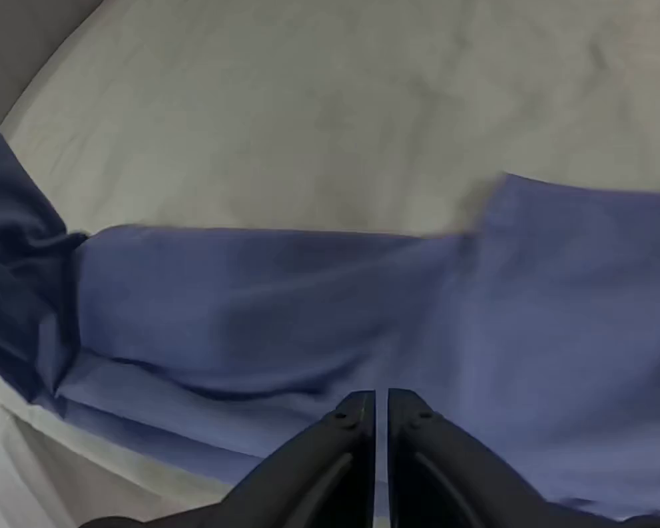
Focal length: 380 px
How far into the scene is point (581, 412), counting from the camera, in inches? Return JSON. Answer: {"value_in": 5.7}
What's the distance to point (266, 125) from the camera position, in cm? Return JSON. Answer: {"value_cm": 29.4}
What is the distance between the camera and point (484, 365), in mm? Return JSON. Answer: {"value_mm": 165}
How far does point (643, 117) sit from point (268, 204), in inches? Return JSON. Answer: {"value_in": 11.1}
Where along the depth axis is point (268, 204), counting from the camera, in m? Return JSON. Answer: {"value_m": 0.257}
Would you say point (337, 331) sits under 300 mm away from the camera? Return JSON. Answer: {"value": true}
